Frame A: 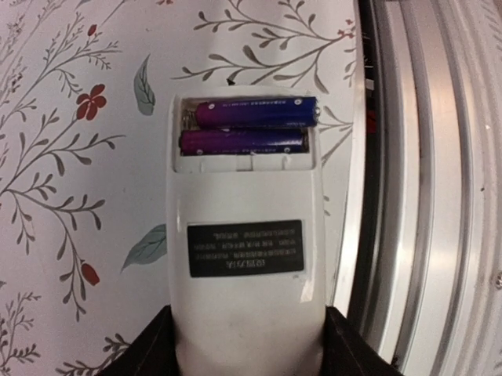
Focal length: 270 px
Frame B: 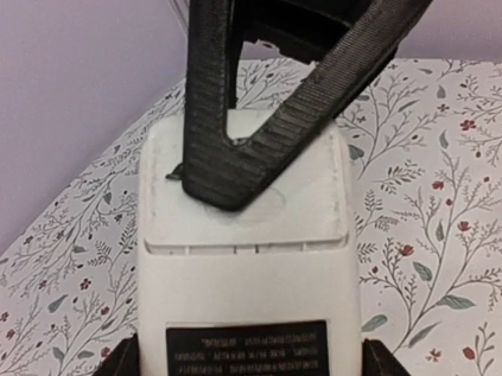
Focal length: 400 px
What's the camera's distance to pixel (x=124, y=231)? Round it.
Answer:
19 in
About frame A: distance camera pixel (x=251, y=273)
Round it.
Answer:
3 in
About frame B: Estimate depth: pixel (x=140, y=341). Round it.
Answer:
3 in
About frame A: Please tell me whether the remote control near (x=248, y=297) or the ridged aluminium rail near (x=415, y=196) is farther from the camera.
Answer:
the ridged aluminium rail
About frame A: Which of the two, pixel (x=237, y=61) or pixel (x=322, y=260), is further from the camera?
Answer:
pixel (x=237, y=61)
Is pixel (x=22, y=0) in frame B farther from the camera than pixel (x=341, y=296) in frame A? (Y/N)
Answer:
Y
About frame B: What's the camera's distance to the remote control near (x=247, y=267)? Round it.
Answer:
4 in
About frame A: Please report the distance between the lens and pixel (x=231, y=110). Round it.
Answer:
4 in
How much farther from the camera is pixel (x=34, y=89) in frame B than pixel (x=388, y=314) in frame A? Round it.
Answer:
19 in
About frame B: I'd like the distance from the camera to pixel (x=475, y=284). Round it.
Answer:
11 in
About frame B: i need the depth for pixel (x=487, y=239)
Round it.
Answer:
12 in
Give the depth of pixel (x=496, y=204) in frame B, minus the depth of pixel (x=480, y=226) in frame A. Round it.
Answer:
9 in
